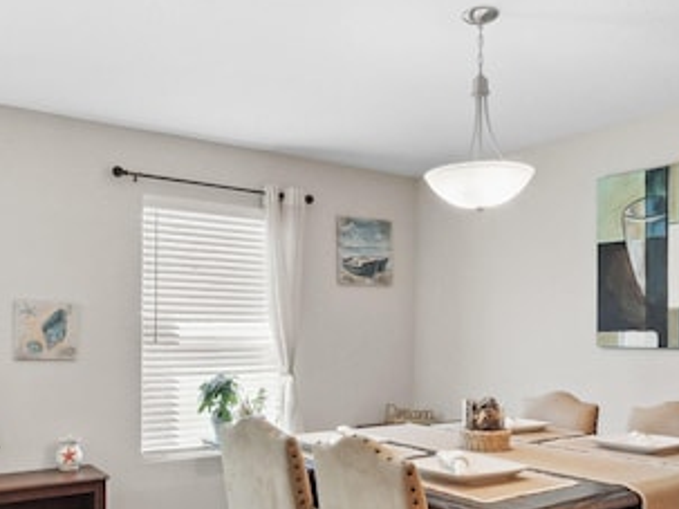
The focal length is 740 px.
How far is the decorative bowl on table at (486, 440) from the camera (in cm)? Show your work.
Endpoints: (461, 441), (511, 440)
True size ≈ 17.5 cm
Size in pixels = √((511 - 461)² + (441 - 440)²) = 50 px
Depth = focal length × true size / size in pixels = 740 × 17.5 / 50 = 259.0 cm
